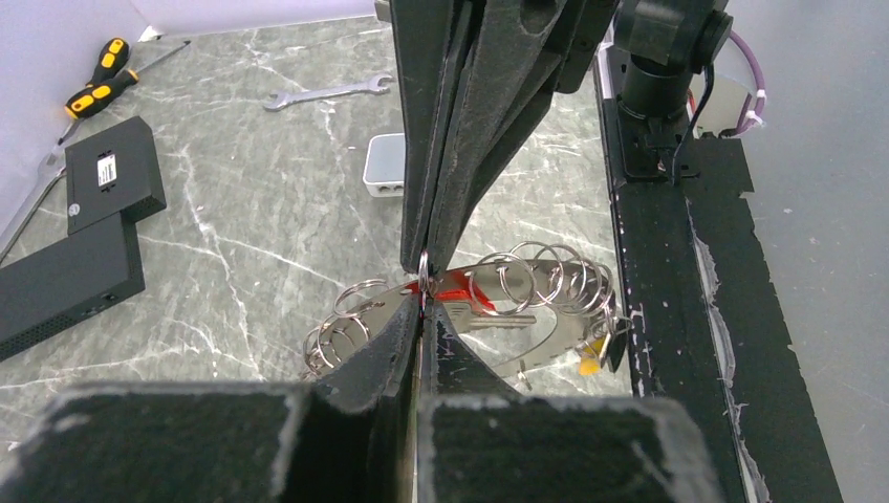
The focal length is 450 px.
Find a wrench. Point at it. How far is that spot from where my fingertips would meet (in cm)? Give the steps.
Where the fingertips would meet: pixel (424, 307), depth ≈ 14.9 cm
Wrench: pixel (374, 86), depth ≈ 57.2 cm
Ahead = object depth − fingertip depth = 57.2 − 14.9 = 42.3 cm
Right of the fingertips ≈ -8.1 cm
Down from the fingertips ≈ -23.0 cm
Total distance = √(ahead² + right² + down²) = √(42.3² + (-8.1)² + (-23.0)²) = 48.8 cm
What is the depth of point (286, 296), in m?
0.44
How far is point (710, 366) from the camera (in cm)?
34.5
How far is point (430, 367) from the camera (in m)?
0.09
